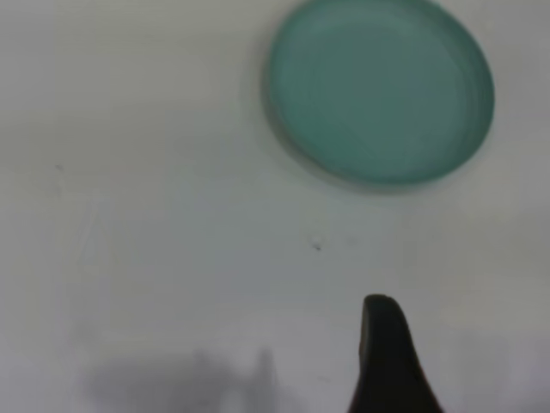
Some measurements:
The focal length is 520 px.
**Question:** Could you check if pixel (405, 255) is closer to the camera than 60 cm?
**Answer:** yes

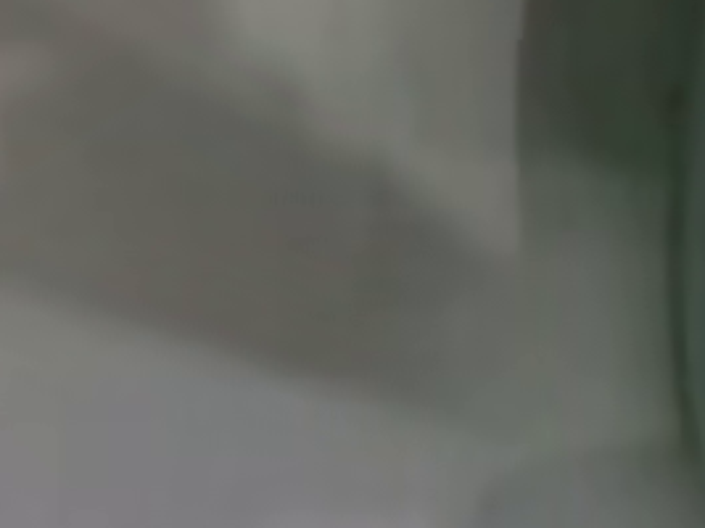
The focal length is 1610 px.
**Question:** Could you check if pixel (175, 363) is closer to the camera than 30 cm?
**Answer:** yes

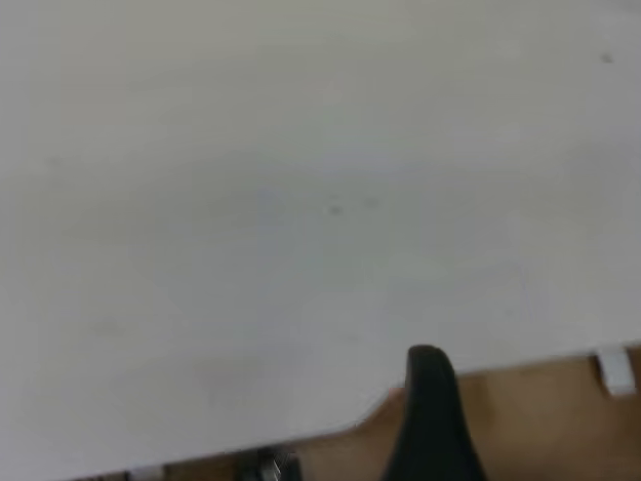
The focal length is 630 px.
**Question:** Could you check if pixel (265, 275) is closer to the camera than 110 cm?
**Answer:** yes

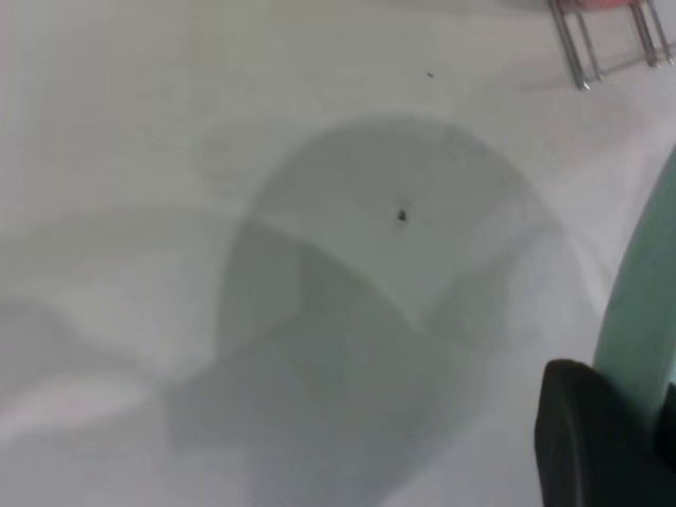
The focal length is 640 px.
**Question:** Could you check if pixel (439, 168) is closer to the camera than 60 cm?
**Answer:** yes

